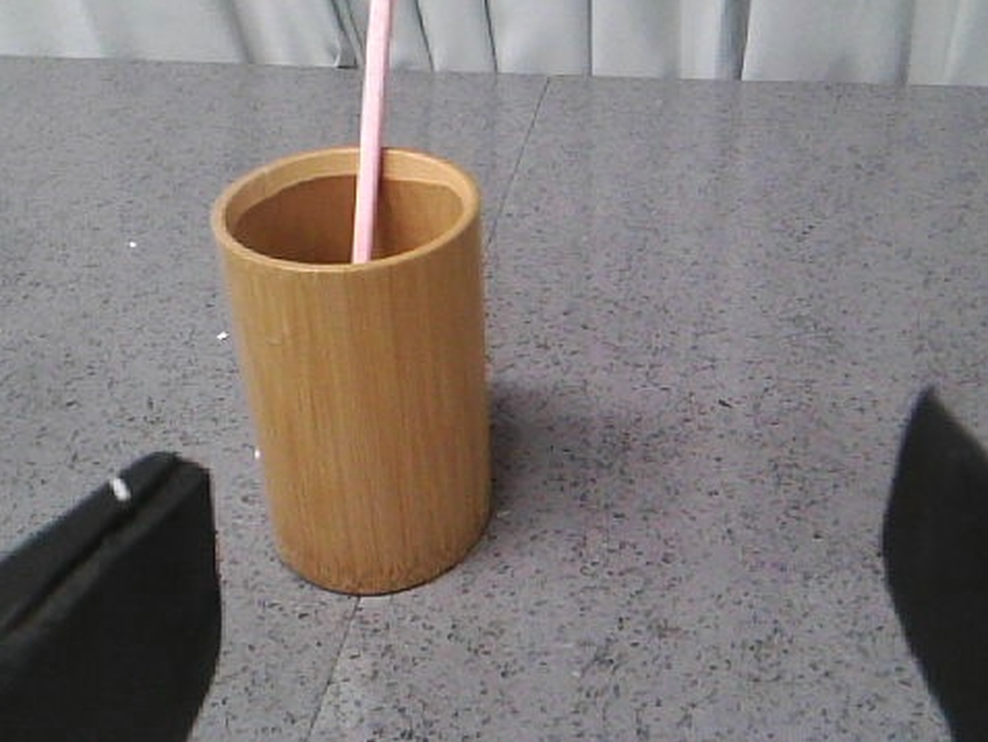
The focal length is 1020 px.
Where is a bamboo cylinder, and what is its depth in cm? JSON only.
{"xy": [361, 355], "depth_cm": 29.4}
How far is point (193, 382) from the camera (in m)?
0.45
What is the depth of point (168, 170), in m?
0.63
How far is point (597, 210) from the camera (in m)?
0.57
